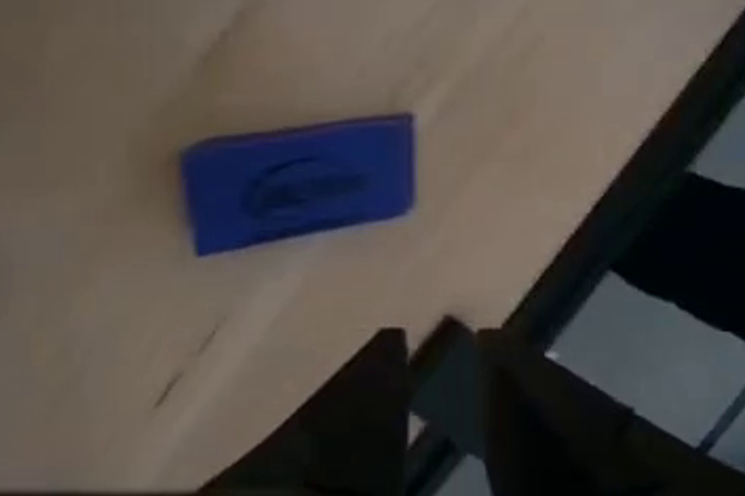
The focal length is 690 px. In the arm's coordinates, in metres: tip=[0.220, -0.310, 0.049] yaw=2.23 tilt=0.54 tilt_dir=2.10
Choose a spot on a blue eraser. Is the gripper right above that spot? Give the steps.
Blue eraser: pixel (300, 182)
Where the gripper would land: (314, 250)
Gap right in the picture: about -0.005 m
Gap up in the picture: about 0.018 m
Picture right, in the arm's axes = (cos(yaw), sin(yaw)) = (cos(2.23), sin(2.23)) = (-0.612, 0.790)
Picture up, in the arm's axes = (-sin(yaw), cos(yaw)) = (-0.790, -0.612)
Move = gap right * picture right + gap up * picture up = -0.005 * (-0.612, 0.790) + 0.018 * (-0.790, -0.612) = (-0.011, -0.015) m
Target = tip + move = (0.220, -0.310) + (-0.011, -0.015) = (0.209, -0.325) m
Distance to move = sqrt((-0.011)^2 + (-0.015)^2) = 0.019 m
Lined up (within 0.02 m)? 0.019 < 0.02, so yes
